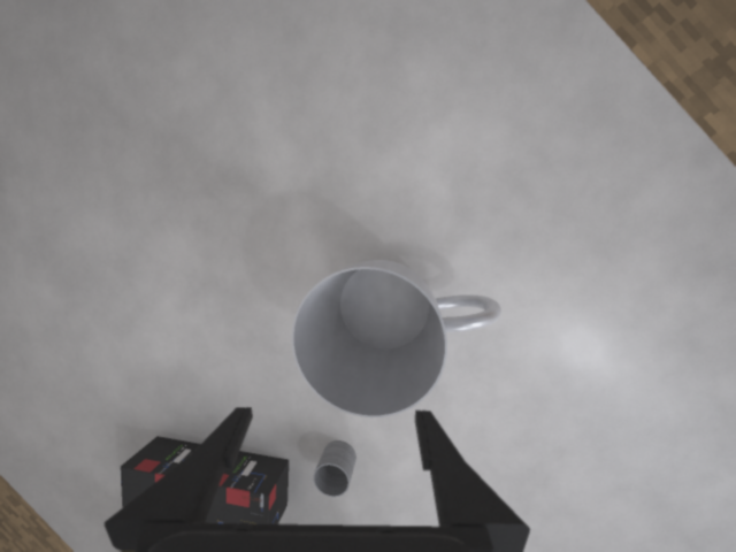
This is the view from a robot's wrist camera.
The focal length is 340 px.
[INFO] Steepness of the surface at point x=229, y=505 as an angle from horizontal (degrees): 0
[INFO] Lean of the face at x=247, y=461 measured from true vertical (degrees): 0
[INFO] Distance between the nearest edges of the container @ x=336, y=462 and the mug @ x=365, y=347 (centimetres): 10.1
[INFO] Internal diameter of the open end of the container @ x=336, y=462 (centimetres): 3.2
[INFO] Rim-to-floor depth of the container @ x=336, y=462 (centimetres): 2.8
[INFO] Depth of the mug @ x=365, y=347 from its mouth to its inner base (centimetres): 9.8
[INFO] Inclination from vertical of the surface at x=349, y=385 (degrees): 2
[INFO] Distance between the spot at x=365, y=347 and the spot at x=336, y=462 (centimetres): 10.9
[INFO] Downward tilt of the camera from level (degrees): 77
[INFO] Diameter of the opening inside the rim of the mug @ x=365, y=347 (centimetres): 9.6
